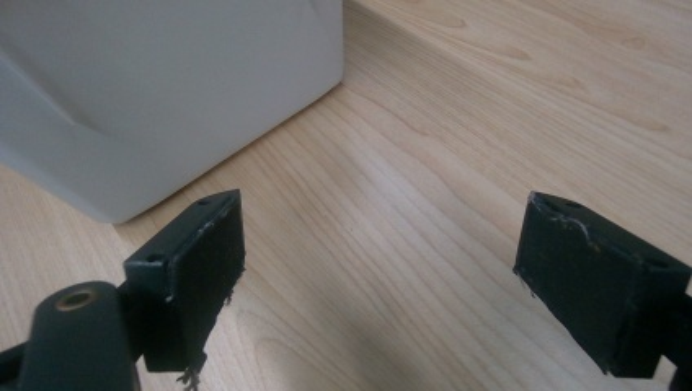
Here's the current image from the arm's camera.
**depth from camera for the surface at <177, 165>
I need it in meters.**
~0.168 m

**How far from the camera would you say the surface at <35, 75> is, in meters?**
~0.108 m

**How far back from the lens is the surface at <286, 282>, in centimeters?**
~15.8 cm

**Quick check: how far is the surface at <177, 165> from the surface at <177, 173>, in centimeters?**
~0.5 cm

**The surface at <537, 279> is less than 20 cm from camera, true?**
yes

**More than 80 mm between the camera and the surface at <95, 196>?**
yes

